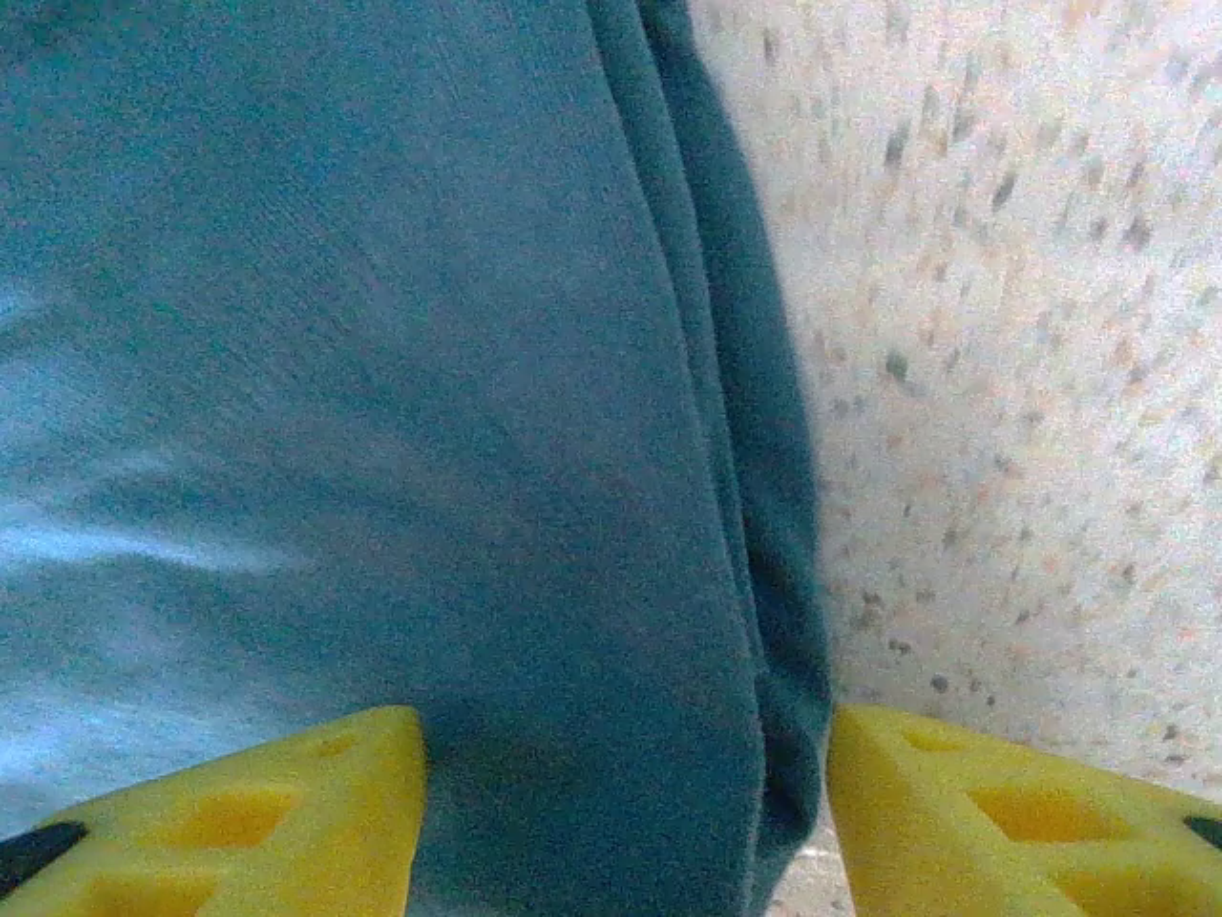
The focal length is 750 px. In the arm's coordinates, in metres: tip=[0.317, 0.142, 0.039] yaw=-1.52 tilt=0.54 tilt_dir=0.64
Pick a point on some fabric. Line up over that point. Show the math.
Fabric: pixel (401, 402)
Where the gripper would land: (662, 699)
Error right in the picture ≈ -0.044 m
Error up in the picture ≈ 0.045 m
Picture right, in the arm's axes = (cos(yaw), sin(yaw)) = (cos(-1.52), sin(-1.52)) = (0.051, -0.999)
Picture up, in the arm's axes = (-sin(yaw), cos(yaw)) = (0.999, 0.051)
Move = error right · picture right + error up · picture up = -0.044 · (0.051, -0.999) + 0.045 · (0.999, 0.051) = (0.043, 0.046) m
Goal = tip + move = (0.317, 0.142) + (0.043, 0.046) = (0.360, 0.188) m
Length of the move = √(0.043² + 0.046²) = 0.063 m
Lined up before moving (within 0.02 m)? 0.063 ≥ 0.02, so no
